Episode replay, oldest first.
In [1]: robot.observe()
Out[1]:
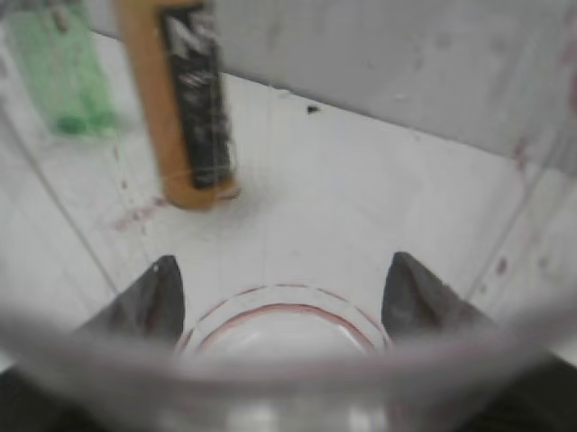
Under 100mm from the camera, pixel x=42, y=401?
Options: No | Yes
Yes

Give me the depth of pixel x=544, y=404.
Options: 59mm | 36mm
59mm

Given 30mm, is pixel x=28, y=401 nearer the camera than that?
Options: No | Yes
No

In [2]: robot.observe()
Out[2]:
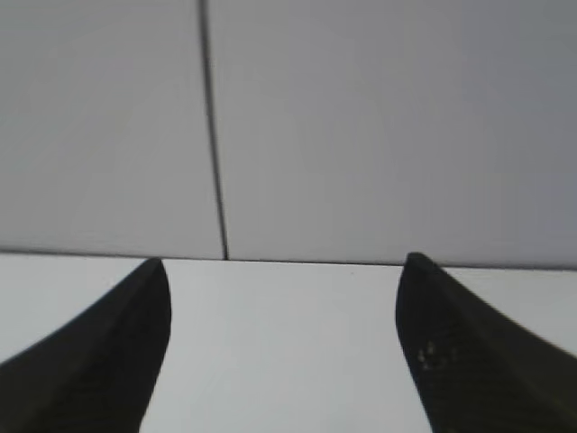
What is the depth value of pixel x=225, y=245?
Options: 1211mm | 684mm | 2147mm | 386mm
386mm

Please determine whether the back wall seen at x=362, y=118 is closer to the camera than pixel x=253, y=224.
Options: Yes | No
Yes

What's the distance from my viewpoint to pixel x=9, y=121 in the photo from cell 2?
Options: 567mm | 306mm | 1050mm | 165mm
306mm

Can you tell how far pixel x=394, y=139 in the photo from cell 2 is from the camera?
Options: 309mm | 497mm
309mm

